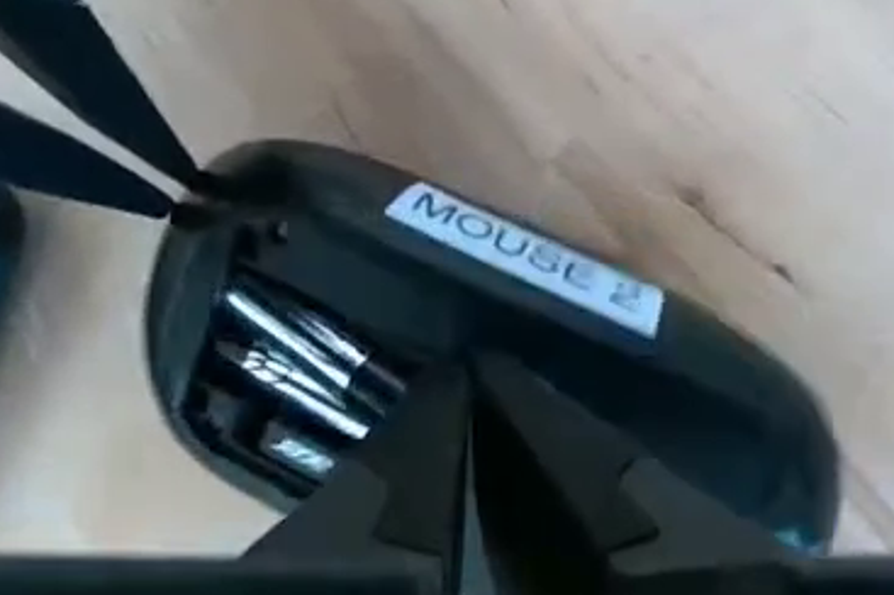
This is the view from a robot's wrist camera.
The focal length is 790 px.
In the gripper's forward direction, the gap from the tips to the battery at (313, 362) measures 0.8 cm.
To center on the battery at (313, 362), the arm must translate left.
